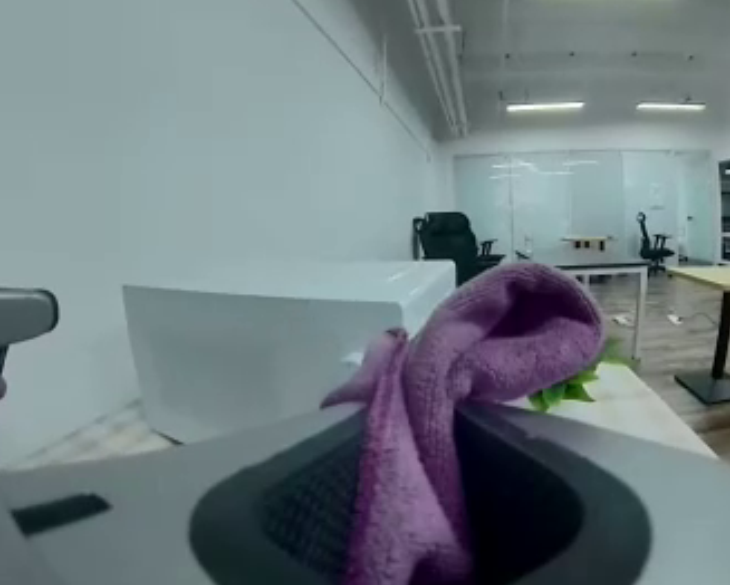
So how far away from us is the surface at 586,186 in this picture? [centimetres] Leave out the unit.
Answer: 436.6
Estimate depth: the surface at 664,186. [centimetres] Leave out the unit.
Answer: 383.2
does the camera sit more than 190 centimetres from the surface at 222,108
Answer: No
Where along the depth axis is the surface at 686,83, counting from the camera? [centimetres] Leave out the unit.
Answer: 316.5
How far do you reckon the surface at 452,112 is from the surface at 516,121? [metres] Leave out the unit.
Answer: 1.251
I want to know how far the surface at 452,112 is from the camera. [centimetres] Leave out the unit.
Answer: 416.8
